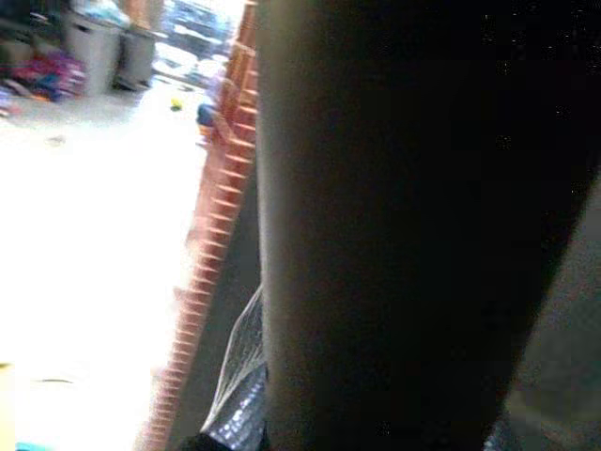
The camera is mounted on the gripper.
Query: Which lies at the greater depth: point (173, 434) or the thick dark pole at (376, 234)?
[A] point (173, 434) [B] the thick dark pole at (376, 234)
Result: A
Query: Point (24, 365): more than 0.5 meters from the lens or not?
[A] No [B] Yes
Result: B
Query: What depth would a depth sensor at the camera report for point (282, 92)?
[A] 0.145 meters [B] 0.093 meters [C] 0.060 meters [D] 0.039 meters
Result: C
